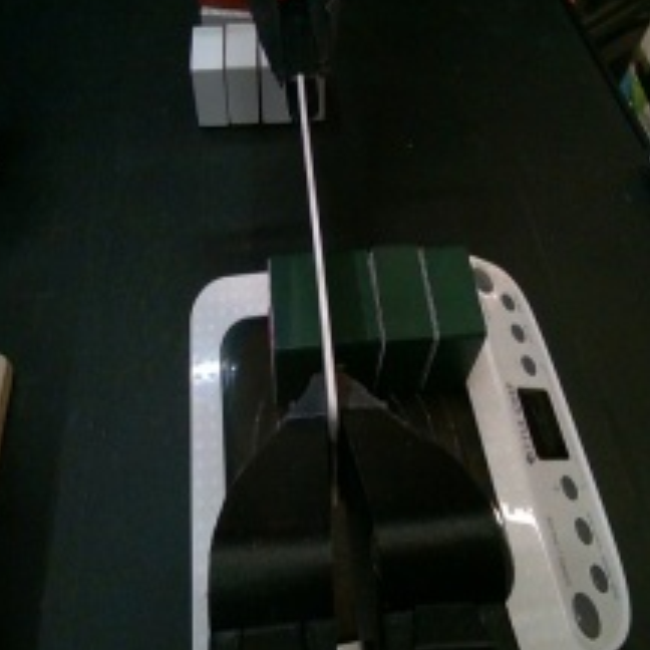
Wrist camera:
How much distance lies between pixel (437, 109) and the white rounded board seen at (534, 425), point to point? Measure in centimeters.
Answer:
About 20.3 centimeters apart.
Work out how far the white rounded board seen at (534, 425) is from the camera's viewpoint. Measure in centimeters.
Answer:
The camera is 22.4 centimeters from the white rounded board seen at (534, 425).
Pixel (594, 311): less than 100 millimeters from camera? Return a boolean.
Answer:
False
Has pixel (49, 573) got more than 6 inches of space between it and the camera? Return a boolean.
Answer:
True
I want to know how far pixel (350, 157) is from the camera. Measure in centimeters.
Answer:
Around 32.5 centimeters.
